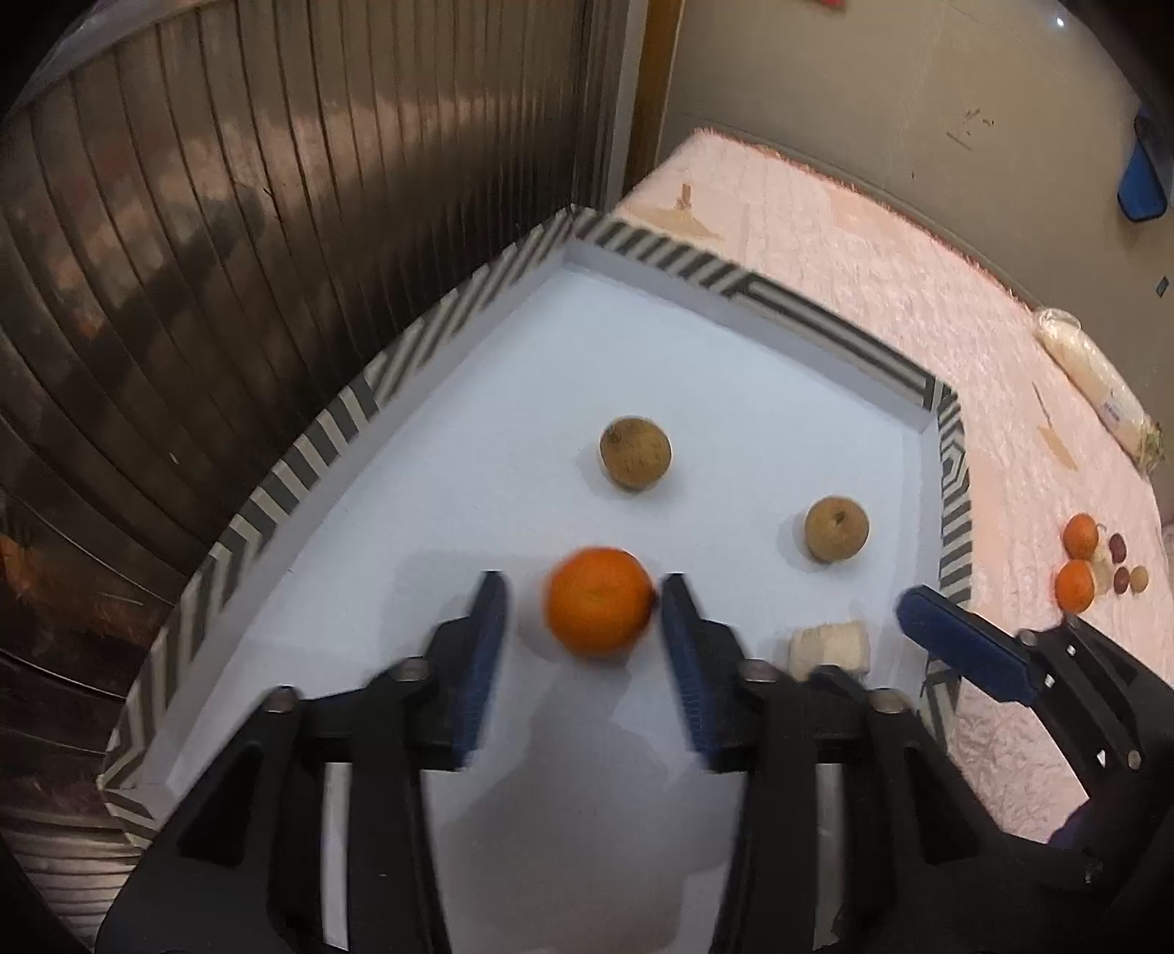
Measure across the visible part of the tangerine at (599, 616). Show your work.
Real span ≈ 3.0 cm
Edge pixels: (599, 547), (599, 654)
Span in the image = 654 - 547 = 107 px
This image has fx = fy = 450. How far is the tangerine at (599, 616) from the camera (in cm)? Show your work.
Distance from the camera = focal length · real span / span in the image = 450 · 3.0 / 107 = 12.6 cm
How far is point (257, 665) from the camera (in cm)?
11.6
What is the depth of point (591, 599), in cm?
11.5
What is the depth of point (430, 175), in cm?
27.5
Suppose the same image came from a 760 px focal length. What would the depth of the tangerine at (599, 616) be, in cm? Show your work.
Distance from the camera = focal length · real span / span in the image = 760 · 3.0 / 107 = 21.3 cm
